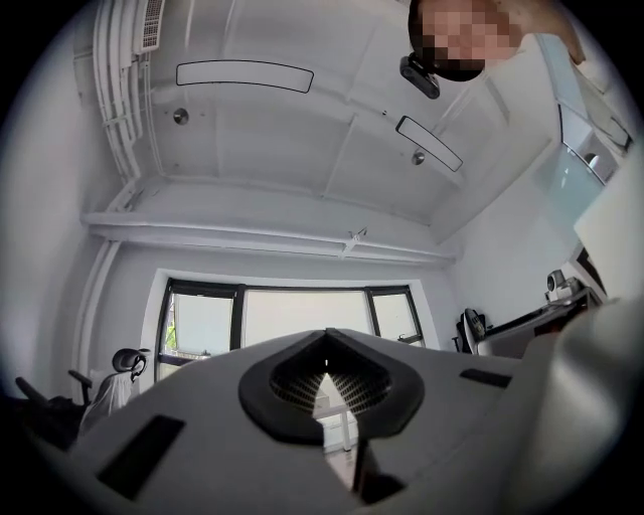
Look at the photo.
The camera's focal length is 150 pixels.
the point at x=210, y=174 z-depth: 1.75 m
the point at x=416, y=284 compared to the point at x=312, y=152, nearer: the point at x=312, y=152
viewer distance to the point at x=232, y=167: 1.76 m
